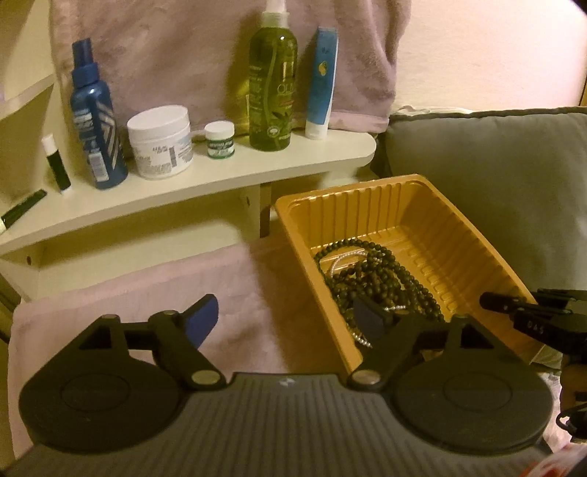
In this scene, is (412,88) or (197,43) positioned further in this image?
(412,88)

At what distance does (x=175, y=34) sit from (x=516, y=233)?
43.6 centimetres

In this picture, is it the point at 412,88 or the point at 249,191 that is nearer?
the point at 249,191

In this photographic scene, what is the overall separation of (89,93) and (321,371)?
318 mm

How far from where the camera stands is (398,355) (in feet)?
0.22

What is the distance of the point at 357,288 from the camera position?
258 mm

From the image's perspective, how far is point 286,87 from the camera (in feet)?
0.82

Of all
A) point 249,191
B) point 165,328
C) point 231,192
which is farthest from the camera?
point 231,192

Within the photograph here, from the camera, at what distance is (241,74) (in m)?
0.26

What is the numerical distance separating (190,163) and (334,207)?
6.46 inches

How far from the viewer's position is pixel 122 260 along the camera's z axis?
0.971 feet

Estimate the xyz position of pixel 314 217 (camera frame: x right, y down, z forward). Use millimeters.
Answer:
(30, -18, 303)

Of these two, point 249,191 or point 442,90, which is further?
point 442,90

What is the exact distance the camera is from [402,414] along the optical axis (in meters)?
0.04

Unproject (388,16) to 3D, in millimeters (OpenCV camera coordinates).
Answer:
(134, -289, 260)

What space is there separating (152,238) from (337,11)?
0.36 m

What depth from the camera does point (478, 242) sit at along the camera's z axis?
0.25 m

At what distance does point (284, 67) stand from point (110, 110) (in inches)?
6.80

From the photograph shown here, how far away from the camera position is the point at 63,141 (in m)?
0.22

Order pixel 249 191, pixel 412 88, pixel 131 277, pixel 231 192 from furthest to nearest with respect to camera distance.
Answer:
pixel 412 88
pixel 231 192
pixel 249 191
pixel 131 277

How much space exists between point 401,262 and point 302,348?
163 millimetres

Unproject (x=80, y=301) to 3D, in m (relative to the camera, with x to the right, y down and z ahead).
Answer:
(-0.233, 0.075, 0.239)

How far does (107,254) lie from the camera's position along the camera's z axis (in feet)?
0.98
